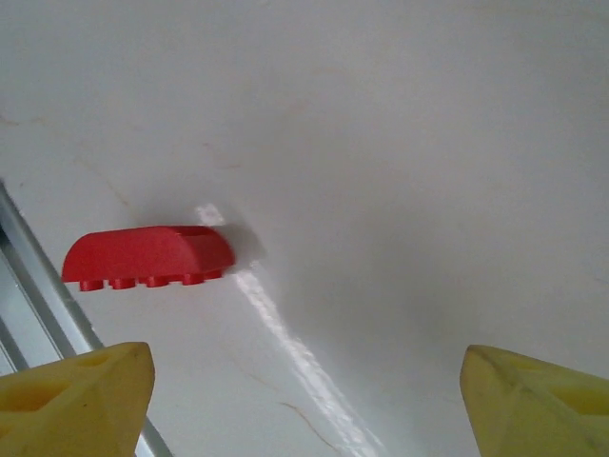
measured distance the curved red brick at (149, 255) to point (598, 291): 16.5cm.
depth at the curved red brick at (149, 255): 14.2cm.
depth order point (373, 170) vs point (75, 330) - farther: Point (75, 330).
point (260, 424) distance from viewpoint: 16.4cm.
point (75, 330) distance from point (188, 50): 14.7cm.
proximity winner point (188, 50) vs point (437, 34): Point (437, 34).
Distance (point (437, 34), point (218, 350)): 16.1cm.
farthest of point (218, 350) and point (598, 291): Point (218, 350).
